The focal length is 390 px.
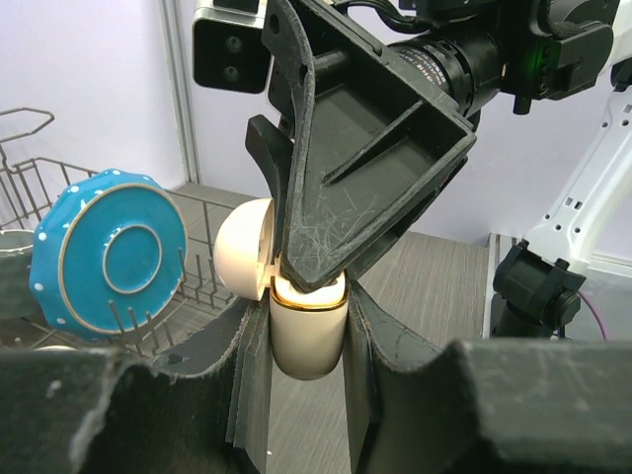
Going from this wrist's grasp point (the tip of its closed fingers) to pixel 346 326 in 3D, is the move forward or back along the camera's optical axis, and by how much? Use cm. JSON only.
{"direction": "back", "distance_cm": 3.9}

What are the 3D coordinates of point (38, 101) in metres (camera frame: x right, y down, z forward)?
(-0.447, -0.221, 0.615)

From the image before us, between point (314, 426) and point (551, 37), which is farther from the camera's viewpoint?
point (314, 426)

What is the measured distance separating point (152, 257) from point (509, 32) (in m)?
0.409

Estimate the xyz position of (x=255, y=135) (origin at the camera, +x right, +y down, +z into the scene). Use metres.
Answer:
(-0.032, -0.054, 0.202)

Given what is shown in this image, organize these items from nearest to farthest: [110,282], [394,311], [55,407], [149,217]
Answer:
[55,407] < [110,282] < [149,217] < [394,311]

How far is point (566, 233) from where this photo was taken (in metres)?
0.414

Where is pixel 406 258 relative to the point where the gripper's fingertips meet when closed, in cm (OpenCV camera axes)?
(16.5, 1.6, 55.1)

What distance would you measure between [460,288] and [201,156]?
2.239ft

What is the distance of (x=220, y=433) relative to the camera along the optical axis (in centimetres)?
6.0

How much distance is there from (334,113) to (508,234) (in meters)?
0.723

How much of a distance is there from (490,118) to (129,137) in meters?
0.704

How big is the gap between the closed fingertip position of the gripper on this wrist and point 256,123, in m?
0.098

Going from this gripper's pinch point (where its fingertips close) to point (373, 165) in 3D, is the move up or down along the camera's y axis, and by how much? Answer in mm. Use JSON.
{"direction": "up", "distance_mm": 44}

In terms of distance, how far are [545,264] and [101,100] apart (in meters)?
0.775

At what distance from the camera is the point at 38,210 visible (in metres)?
0.637

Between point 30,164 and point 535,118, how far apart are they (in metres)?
0.840

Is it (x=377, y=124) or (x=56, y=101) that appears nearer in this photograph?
(x=377, y=124)

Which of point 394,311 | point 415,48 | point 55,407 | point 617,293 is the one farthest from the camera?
point 617,293

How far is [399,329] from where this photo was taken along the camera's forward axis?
0.093 metres

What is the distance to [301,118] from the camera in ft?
0.434

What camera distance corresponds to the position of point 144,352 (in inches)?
19.06

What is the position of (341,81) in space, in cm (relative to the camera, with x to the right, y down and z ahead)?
(0.9, -6.2, 15.1)

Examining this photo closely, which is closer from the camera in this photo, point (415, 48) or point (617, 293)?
point (415, 48)

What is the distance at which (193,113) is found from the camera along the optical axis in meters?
0.916

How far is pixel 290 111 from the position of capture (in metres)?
0.194

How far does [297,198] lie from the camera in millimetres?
118
